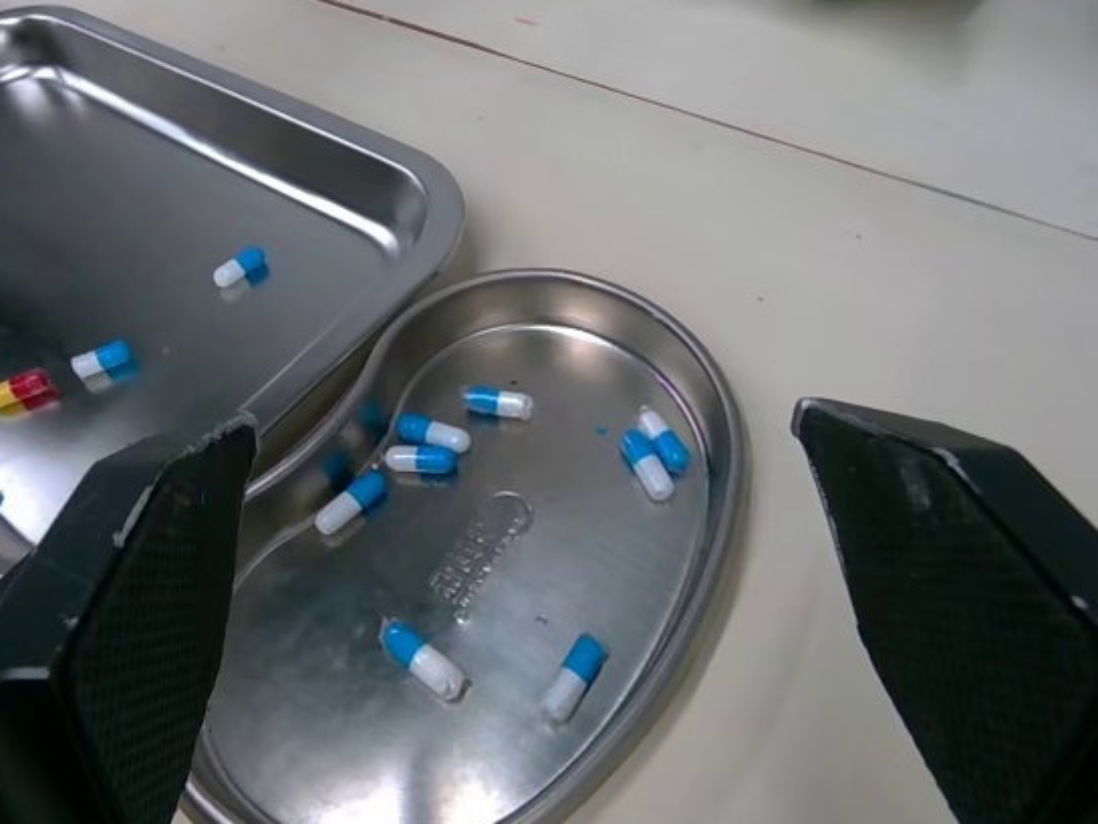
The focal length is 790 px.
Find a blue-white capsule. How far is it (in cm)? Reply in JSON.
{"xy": [639, 456], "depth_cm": 21.4}
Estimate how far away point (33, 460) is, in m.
0.242
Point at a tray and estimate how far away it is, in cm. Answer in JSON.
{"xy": [329, 758], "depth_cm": 17.6}
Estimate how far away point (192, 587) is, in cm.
7.8
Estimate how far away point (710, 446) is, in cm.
21.1
